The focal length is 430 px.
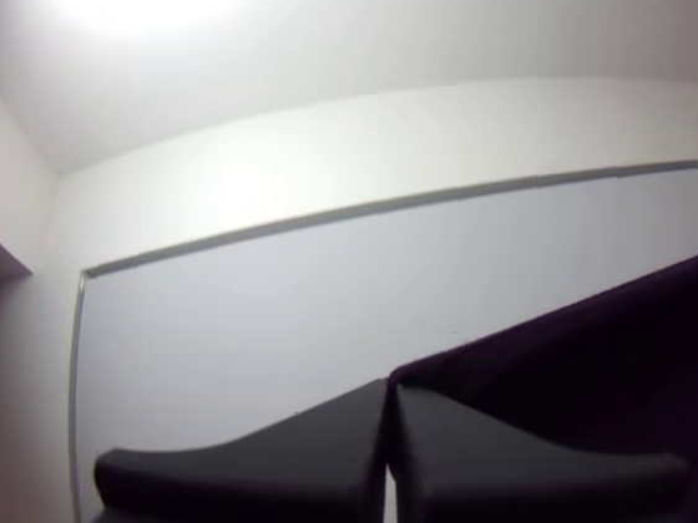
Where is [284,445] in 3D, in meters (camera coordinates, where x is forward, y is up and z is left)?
(0.057, -0.026, 0.010)

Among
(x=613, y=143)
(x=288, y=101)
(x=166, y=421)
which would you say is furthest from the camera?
(x=288, y=101)

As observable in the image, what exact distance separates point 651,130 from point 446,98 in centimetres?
62.6

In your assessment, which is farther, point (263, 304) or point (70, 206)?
point (70, 206)

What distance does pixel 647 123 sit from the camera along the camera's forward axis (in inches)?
39.55

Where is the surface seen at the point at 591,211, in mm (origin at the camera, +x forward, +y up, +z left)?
(900, 126, -571)

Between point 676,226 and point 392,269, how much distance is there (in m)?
0.718

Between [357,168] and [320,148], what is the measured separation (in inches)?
5.32

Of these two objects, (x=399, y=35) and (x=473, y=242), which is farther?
(x=399, y=35)

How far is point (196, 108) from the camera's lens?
1.214m

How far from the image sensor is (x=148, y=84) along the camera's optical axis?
1.122 m

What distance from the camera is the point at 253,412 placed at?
825 mm

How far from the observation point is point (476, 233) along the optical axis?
3.055 ft

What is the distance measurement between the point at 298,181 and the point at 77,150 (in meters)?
0.869

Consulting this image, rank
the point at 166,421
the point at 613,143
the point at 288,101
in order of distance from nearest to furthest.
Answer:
the point at 166,421 → the point at 613,143 → the point at 288,101

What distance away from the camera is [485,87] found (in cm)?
117.1

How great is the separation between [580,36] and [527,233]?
0.690m

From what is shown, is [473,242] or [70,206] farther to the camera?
[70,206]

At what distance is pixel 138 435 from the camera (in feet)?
2.783

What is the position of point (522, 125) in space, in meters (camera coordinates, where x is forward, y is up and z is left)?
(1.067, 0.379, -0.467)

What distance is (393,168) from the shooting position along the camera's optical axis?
1.066 metres

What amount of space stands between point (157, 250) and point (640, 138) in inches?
54.19

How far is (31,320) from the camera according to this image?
1.116 m
